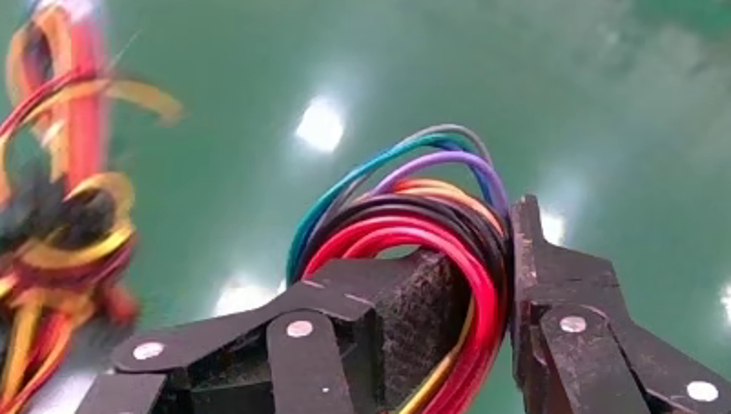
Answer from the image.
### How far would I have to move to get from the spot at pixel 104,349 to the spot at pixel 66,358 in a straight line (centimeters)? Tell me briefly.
Best guess: 1.4 cm.

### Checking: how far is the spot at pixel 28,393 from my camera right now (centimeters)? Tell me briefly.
About 27.3 cm.

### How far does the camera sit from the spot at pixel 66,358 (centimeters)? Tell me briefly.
Looks like 29.5 cm.

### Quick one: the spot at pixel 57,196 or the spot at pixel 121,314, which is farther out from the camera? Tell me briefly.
The spot at pixel 121,314, I'd say.

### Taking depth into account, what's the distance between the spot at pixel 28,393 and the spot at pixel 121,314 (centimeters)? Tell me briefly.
Around 4.3 cm, point to point.

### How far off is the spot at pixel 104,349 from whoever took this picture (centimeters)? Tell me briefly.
Its depth is about 30.5 cm.

